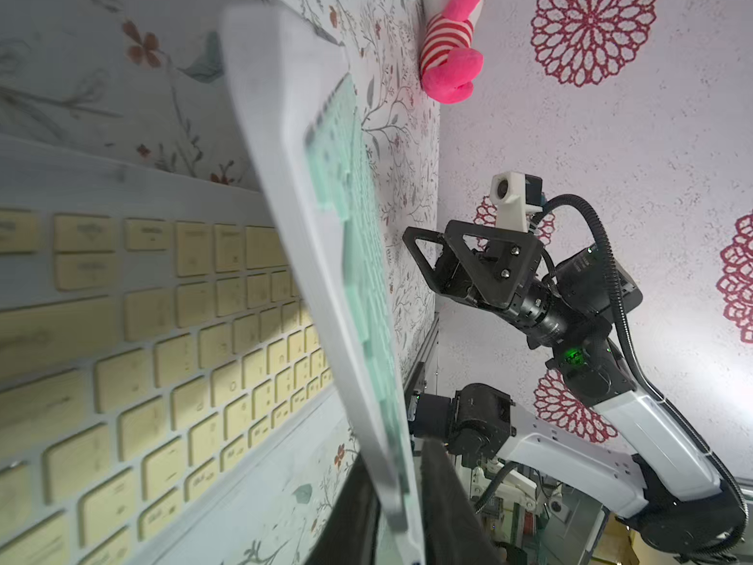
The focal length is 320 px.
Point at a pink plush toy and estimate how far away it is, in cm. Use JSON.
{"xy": [450, 63], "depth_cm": 42.6}
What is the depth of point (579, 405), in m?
0.751
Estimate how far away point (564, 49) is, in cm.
62.0
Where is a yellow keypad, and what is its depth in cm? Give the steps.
Position in the image: (121, 373)
Edges: (115, 356), (129, 405)
Apparent span = sqrt((129 - 115)**2 + (405 - 356)**2) = 51 px
Physical span ~ 1.5 cm
Depth = focal length * physical span / apparent span = 320 * 1.5 / 51 = 9.4 cm
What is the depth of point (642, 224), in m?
0.643
